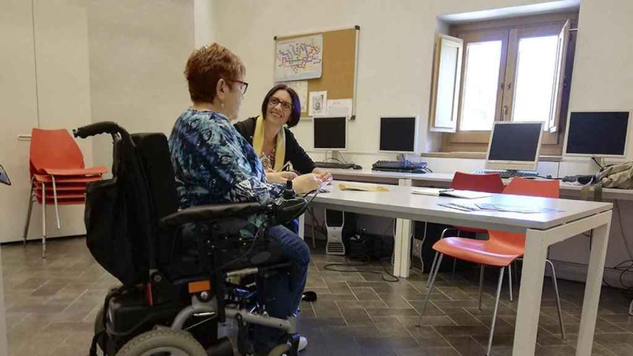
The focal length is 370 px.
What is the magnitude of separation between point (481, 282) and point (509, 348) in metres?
0.44

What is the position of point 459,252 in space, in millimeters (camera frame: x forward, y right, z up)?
(1831, 700, -365)

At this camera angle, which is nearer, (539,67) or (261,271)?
(261,271)

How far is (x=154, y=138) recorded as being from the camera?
1.06 meters

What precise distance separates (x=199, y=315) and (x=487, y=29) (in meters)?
3.48

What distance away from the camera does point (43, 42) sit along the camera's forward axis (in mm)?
3318

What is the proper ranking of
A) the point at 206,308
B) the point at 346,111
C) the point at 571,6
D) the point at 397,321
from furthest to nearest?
the point at 346,111, the point at 571,6, the point at 397,321, the point at 206,308

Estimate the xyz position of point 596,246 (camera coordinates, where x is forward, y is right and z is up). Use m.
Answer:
(1.50, 1.13, -0.28)

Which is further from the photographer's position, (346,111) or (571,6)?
(346,111)

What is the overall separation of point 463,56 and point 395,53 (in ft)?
2.14

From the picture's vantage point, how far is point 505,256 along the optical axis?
176 centimetres

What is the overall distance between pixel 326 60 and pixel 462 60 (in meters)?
1.36

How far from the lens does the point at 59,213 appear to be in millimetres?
3533

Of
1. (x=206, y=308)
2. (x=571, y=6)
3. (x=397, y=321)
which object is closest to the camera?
(x=206, y=308)

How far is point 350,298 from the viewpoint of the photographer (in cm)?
240

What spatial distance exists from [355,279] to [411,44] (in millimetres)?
2214

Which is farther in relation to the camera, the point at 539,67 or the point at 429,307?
the point at 539,67

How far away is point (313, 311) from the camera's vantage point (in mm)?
2201

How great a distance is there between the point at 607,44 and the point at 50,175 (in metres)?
4.47

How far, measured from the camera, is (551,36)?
3168 mm

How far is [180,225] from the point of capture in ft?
3.46

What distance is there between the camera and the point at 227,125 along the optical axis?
3.90 feet

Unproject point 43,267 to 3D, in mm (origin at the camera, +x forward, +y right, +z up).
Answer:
(2766, -2018, -660)
